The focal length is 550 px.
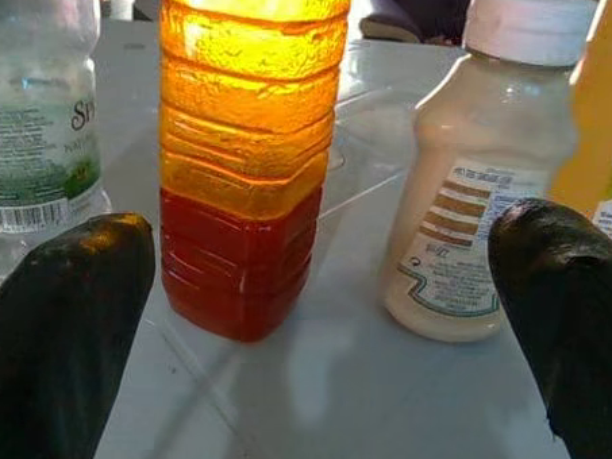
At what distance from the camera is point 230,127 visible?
171mm

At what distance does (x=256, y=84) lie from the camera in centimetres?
16.3

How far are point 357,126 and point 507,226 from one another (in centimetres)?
34.8

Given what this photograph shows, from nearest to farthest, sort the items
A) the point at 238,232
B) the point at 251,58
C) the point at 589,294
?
the point at 589,294 → the point at 251,58 → the point at 238,232

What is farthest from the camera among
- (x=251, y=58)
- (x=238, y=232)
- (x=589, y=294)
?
(x=238, y=232)

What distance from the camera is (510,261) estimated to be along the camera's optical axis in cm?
9.3

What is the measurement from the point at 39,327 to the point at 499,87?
0.160 meters

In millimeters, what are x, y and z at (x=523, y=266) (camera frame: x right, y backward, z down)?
(34, -87, 6)

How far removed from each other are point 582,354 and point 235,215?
13.0 cm

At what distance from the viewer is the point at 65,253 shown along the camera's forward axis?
2.86 inches

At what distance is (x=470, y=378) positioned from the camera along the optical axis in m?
0.217

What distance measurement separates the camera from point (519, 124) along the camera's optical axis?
182mm

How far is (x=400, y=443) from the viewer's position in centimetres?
19.1

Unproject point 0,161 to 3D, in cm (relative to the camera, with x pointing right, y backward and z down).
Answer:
(-10.2, -18.0, -2.3)

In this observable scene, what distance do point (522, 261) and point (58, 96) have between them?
15.8 centimetres

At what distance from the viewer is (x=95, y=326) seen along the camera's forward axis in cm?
7.2

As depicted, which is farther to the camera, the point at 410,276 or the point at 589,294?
the point at 410,276

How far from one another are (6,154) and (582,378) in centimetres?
17.8

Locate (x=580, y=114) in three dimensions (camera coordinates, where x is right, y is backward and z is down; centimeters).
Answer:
(10.4, -21.2, -4.4)

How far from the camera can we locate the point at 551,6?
165mm

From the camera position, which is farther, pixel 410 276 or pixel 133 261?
pixel 410 276

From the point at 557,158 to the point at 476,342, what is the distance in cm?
8.5

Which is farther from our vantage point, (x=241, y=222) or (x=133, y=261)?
(x=241, y=222)
